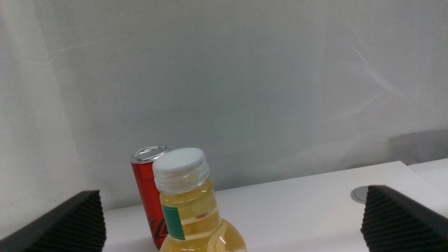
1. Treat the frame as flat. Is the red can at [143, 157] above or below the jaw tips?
Above
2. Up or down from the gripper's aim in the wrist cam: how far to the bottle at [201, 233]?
Down: 2.9 in
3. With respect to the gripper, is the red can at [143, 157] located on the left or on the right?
Left
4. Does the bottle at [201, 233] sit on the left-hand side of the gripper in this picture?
Yes
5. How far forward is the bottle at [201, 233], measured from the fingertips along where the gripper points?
3.1 in
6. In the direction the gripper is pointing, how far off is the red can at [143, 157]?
11.3 in
